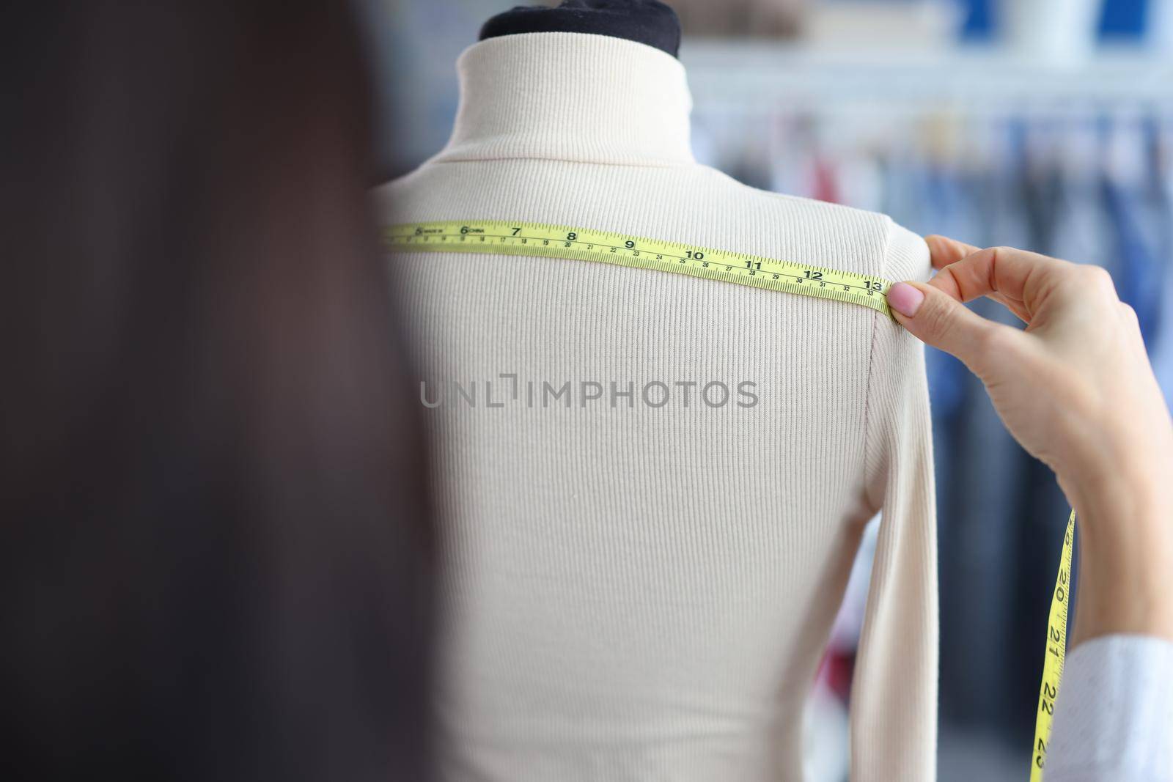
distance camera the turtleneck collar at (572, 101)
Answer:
48.2 centimetres
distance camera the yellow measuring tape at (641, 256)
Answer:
45.0 centimetres
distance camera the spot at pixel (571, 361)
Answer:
45.2 centimetres
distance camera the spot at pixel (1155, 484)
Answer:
38.5 centimetres
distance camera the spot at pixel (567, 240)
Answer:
45.5 centimetres
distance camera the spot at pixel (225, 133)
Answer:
27.6 centimetres
